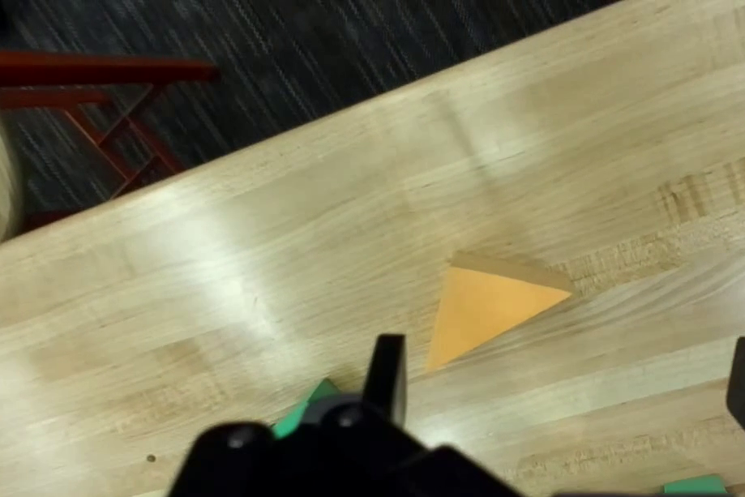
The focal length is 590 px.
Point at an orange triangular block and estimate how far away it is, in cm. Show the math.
Location: (493, 303)
Endpoints: (460, 252), (504, 332)
Apparent size = sqrt((504 - 460)**2 + (332 - 252)**2) = 91 px
Physical size ~ 5.8 cm
Distance = focal length * physical size / apparent size = 590 * 5.8 / 91 = 37.6 cm
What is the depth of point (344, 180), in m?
0.374
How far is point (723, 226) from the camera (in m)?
0.356
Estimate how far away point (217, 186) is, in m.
0.385
